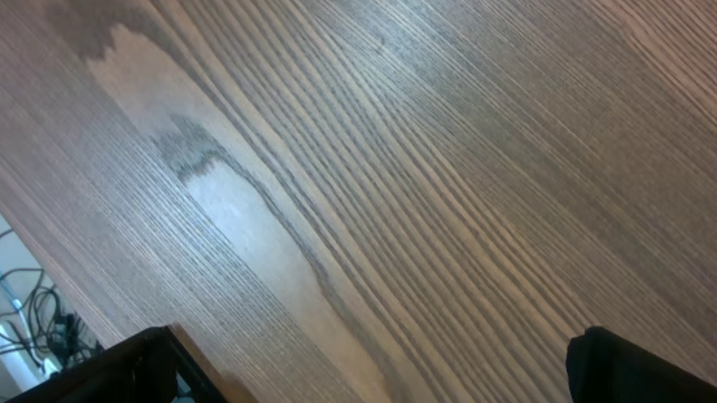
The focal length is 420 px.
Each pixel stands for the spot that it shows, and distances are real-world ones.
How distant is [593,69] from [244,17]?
0.232m

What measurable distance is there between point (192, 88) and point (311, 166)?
0.356 feet

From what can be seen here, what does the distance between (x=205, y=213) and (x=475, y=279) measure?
0.195 metres

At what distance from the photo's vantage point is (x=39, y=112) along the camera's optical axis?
34.8cm

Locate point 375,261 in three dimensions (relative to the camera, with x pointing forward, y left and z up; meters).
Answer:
(0.280, -0.011, -0.040)

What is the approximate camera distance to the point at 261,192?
0.982 feet

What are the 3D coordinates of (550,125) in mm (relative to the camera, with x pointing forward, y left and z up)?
(249, -116, 46)

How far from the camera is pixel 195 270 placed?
1.036ft

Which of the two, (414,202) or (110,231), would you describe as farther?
(110,231)

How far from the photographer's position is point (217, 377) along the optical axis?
0.314 metres

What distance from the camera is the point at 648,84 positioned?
23.5cm

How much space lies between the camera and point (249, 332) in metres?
0.306

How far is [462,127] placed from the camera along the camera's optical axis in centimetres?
26.2

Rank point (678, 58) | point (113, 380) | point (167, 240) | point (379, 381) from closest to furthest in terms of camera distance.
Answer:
point (113, 380) → point (678, 58) → point (379, 381) → point (167, 240)

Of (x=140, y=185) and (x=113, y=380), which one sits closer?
(x=113, y=380)

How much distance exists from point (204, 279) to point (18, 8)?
10.61 inches

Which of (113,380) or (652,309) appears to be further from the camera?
(652,309)

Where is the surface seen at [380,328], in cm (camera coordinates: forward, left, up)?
(28.1, -1.5, -8.5)

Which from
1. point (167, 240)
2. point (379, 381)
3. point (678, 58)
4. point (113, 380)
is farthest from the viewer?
point (167, 240)

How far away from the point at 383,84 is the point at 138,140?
0.629 feet

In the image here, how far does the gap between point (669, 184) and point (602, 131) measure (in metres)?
0.048

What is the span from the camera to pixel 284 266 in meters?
0.297

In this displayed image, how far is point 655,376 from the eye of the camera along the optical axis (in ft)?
0.226
